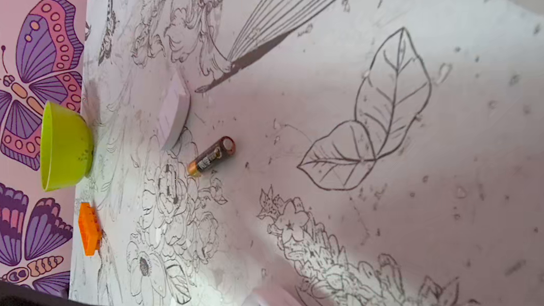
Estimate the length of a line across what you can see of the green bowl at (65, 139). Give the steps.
Physical size: about 9.5 cm
Opposite edges: (65, 187), (67, 109)
Apparent size = sqrt((67 - 65)^2 + (187 - 109)^2) = 78 px
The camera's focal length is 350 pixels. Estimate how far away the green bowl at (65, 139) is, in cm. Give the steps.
Depth = focal length * physical size / apparent size = 350 * 9.5 / 78 = 42.6 cm
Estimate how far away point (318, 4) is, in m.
0.153
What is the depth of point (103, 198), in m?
0.430
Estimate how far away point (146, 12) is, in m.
0.323
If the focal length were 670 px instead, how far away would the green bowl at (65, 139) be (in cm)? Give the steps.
Depth = focal length * physical size / apparent size = 670 * 9.5 / 78 = 81.6 cm
